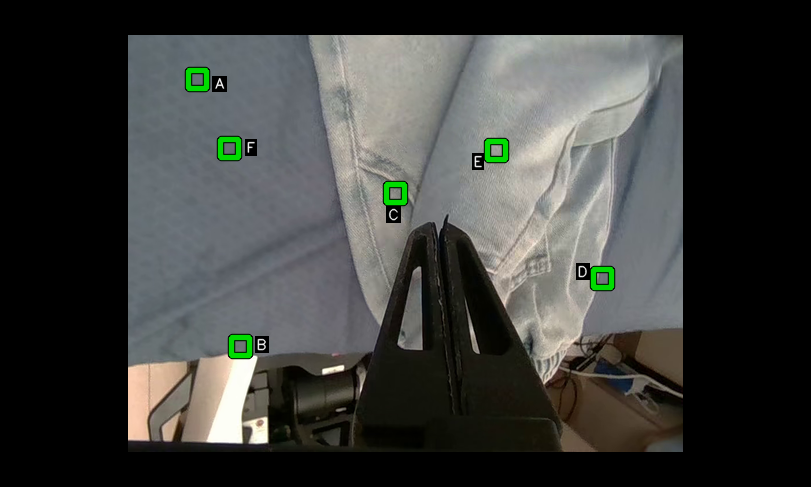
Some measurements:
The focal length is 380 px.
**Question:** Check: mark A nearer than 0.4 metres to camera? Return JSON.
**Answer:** {"value": true}

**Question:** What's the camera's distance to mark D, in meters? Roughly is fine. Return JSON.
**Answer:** {"value_m": 0.41}

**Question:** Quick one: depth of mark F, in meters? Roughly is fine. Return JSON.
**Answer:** {"value_m": 0.21}

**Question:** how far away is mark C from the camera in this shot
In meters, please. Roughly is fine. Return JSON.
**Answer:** {"value_m": 0.27}

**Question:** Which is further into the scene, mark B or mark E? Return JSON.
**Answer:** {"value": "mark B"}

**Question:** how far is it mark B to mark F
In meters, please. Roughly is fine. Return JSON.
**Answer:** {"value_m": 0.15}

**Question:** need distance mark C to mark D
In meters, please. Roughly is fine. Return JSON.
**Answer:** {"value_m": 0.28}

